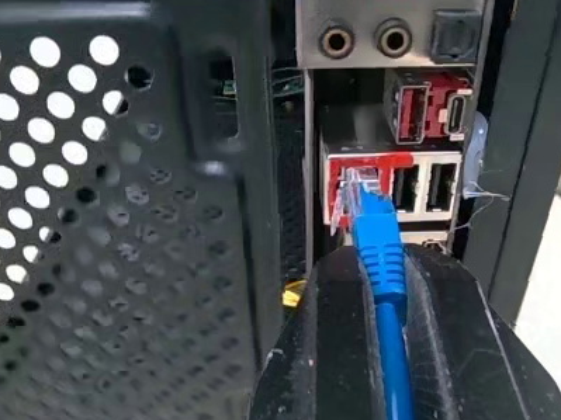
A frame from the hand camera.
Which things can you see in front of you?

Blue cable, computer ports, round audio jacks, perforated metal panel, black gripper fingers

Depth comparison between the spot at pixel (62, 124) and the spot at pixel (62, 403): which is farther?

the spot at pixel (62, 403)

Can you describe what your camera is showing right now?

My gripper is holding a blue network cable up to a red-framed port on the back of a computer, next to a dark metal panel full of holes.

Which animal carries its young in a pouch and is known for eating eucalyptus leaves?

The koala

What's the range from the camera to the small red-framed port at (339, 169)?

4.9 inches

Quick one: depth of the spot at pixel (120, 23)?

4.1 inches

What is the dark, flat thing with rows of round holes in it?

It's a perforated metal panel, which looks like part of a computer case.

